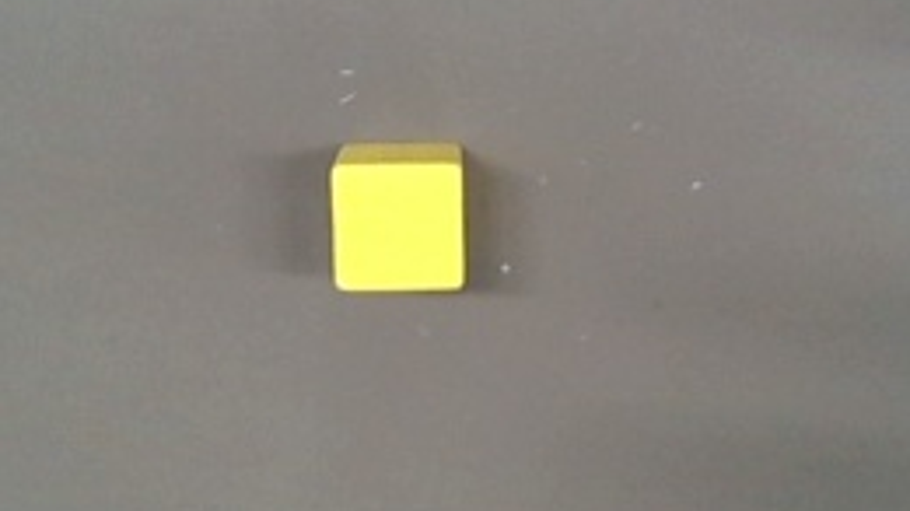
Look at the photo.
camera range to the yellow block at column 397, row 218 - 0.521 meters
the yellow block at column 397, row 218 - width - 0.052 meters
